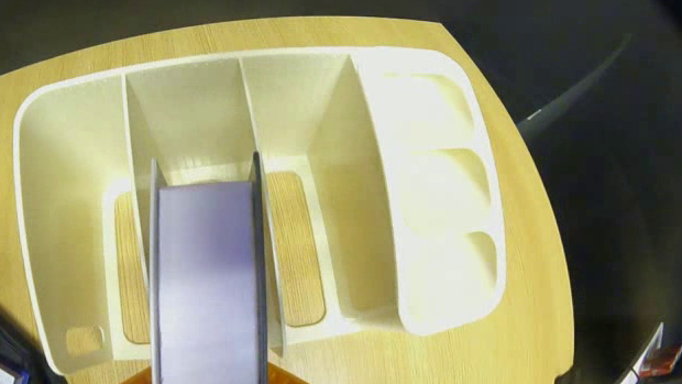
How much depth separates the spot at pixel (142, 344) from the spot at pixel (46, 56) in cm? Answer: 7.5 centimeters
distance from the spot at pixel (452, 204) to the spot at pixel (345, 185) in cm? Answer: 9.4 centimeters
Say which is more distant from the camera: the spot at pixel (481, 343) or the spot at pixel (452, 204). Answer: The spot at pixel (481, 343)
